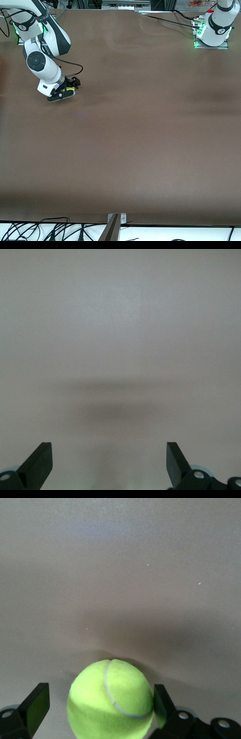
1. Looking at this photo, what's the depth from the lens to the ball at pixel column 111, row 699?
I'd say 4.9 inches.
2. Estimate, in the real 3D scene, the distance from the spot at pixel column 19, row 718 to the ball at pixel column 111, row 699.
Roughly 2.1 inches.
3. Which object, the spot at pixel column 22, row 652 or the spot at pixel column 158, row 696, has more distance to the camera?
The farther one is the spot at pixel column 22, row 652.
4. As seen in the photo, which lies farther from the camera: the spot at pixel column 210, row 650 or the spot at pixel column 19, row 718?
the spot at pixel column 210, row 650
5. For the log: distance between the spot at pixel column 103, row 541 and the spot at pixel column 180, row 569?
That's roughly 2.3 inches.
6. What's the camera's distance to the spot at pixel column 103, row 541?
Around 5.5 inches.
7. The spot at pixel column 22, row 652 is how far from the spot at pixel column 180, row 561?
About 5.9 inches, straight-line.
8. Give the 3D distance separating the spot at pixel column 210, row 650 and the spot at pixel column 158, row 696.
It comes to 2.2 inches.
